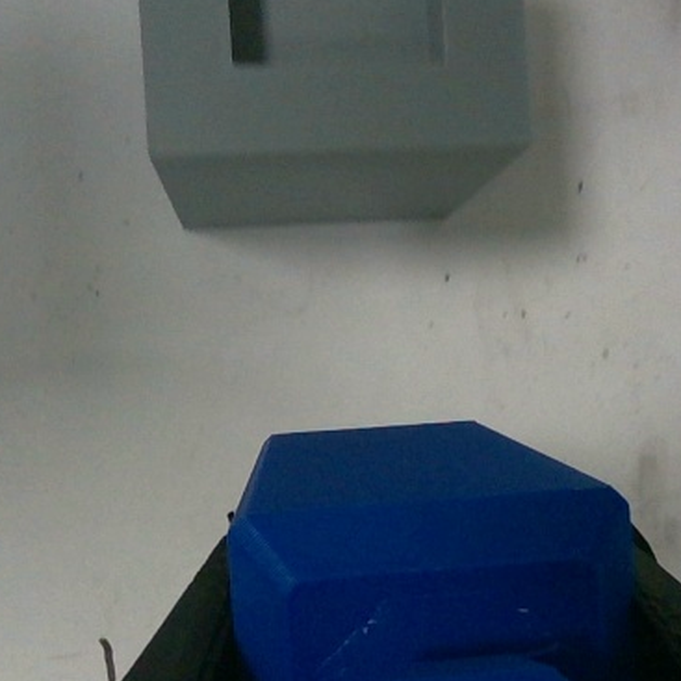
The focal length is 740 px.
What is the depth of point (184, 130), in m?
0.164
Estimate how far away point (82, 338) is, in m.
0.237
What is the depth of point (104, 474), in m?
0.238
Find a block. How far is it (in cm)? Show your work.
Pixel: (336, 73)
Opposite edges: (145, 77), (525, 63)
Size in the image = sqrt((525 - 145)^2 + (77 - 63)^2) = 380 px
Physical size: about 8.8 cm
Distance = focal length * physical size / size in the image = 740 * 8.8 / 380 = 17.1 cm
